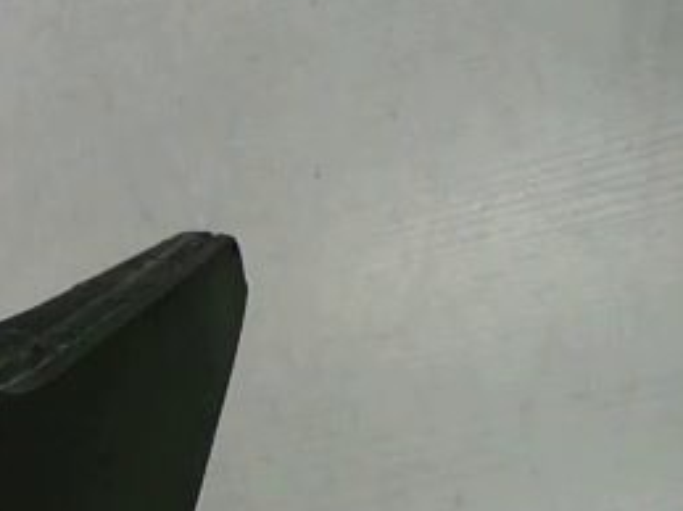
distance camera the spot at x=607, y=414 0.348 metres
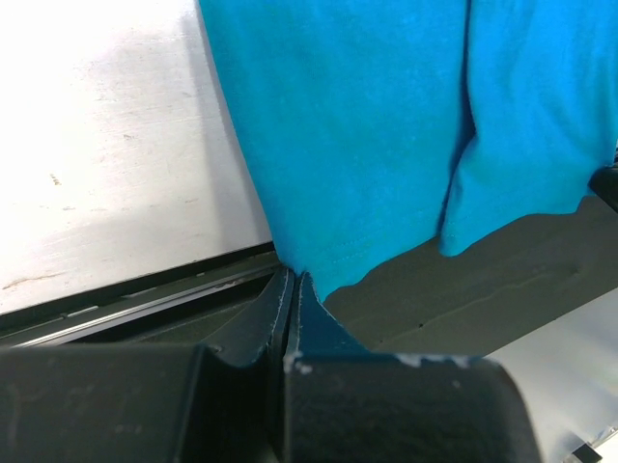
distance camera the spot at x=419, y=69 0.150 metres
